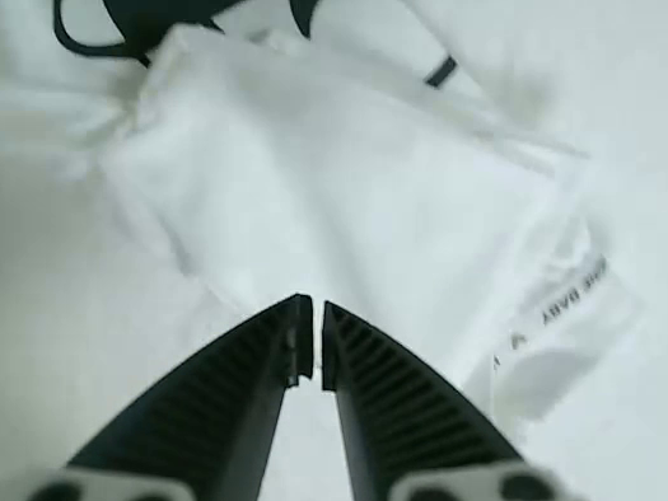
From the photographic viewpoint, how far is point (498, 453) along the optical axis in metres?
0.09

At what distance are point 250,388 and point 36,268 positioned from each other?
12.7 centimetres

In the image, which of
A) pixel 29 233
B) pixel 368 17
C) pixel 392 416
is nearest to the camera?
pixel 392 416

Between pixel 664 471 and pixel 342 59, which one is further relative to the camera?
pixel 664 471

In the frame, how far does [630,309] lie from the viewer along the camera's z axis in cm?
19.6

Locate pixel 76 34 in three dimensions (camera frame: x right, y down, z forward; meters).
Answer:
(-0.073, -0.061, 0.163)

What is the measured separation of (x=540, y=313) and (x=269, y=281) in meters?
0.09

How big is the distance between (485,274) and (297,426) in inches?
3.60

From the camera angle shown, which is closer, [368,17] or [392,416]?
[392,416]

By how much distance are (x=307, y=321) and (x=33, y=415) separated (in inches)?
5.74

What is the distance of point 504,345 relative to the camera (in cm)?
20.3

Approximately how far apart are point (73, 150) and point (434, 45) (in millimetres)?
113

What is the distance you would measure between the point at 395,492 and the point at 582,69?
0.453 feet

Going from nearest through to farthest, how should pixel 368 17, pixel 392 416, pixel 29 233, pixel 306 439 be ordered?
pixel 392 416
pixel 368 17
pixel 29 233
pixel 306 439

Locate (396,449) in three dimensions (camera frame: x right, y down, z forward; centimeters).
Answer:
(0.9, 3.0, 8.8)

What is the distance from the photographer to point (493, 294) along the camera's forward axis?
7.65 inches

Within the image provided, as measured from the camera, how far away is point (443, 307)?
196 millimetres

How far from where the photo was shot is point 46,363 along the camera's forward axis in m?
0.21

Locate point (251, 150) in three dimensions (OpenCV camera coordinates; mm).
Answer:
(-25, -30, 173)

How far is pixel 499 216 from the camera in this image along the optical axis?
7.22 inches

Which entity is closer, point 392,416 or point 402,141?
point 392,416

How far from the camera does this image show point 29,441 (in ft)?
0.73

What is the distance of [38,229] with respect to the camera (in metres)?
0.19
